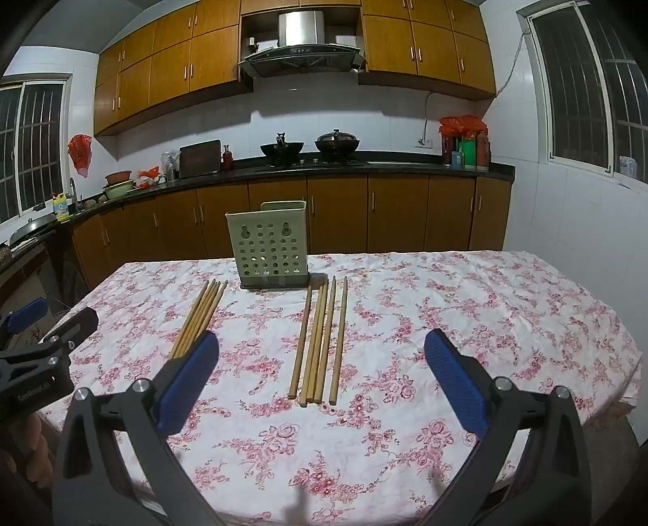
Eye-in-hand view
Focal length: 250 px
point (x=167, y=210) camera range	1.53 m.
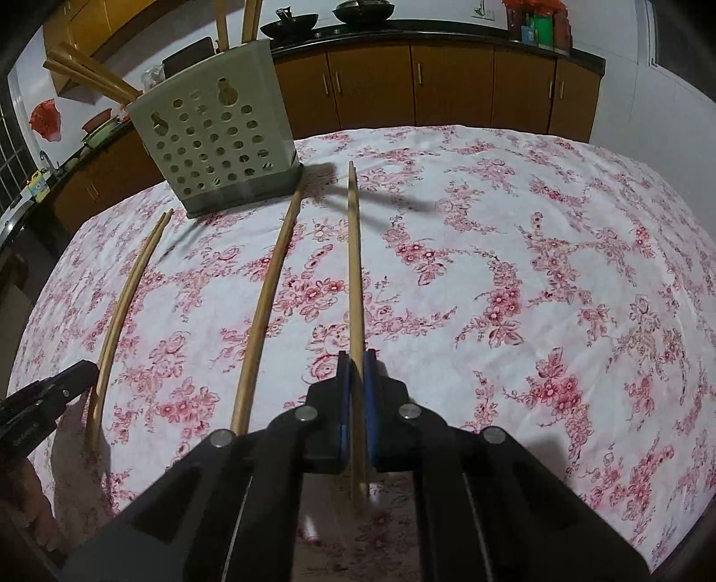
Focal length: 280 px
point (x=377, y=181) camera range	0.23 m.
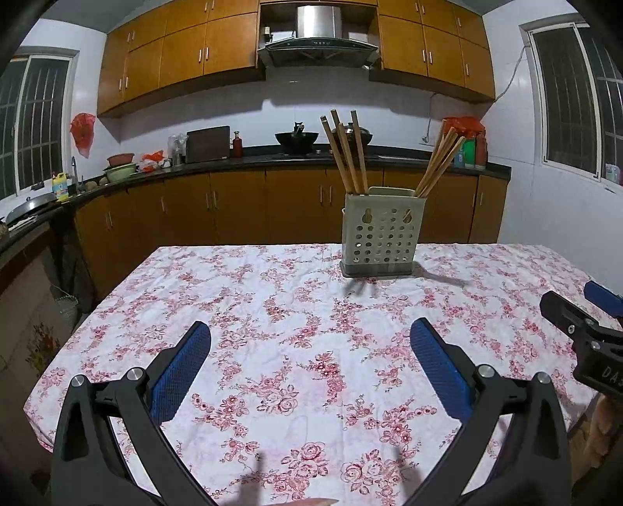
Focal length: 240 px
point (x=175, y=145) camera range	1.72 m.
